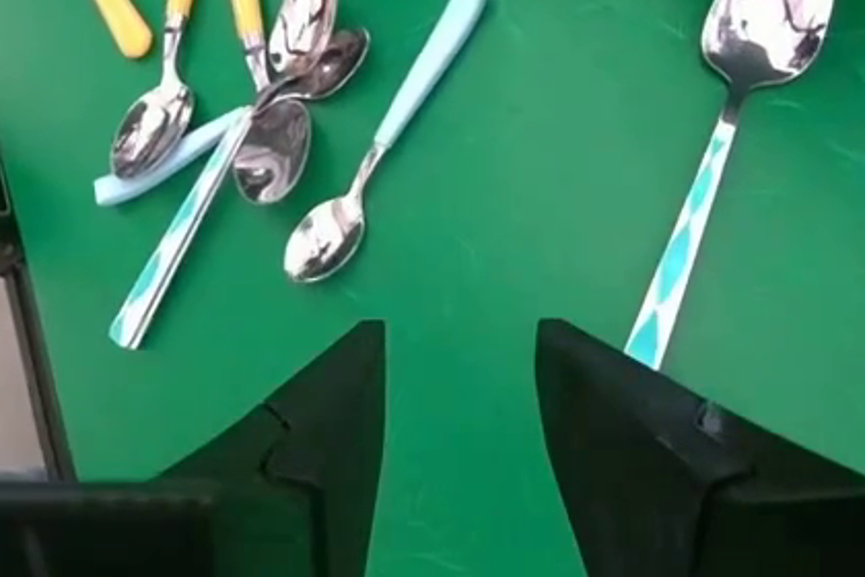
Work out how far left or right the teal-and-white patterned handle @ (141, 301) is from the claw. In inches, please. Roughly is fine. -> 5 in left, more or less.
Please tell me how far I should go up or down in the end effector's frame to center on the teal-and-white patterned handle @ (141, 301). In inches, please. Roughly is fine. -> Shift 3 in down.
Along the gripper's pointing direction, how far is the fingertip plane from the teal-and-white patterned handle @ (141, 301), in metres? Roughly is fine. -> 0.18 m in the pointing direction.
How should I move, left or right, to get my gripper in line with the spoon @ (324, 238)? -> My answer: left.
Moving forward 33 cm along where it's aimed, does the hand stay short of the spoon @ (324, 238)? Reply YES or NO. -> NO.
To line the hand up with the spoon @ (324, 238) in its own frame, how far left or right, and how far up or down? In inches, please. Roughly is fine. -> Move 2 in left and 2 in down.
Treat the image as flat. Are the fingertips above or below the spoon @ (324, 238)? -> In the image, the fingertips are below the spoon @ (324, 238).
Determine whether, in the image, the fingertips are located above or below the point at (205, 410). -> The fingertips appear above the point at (205, 410) in the image.
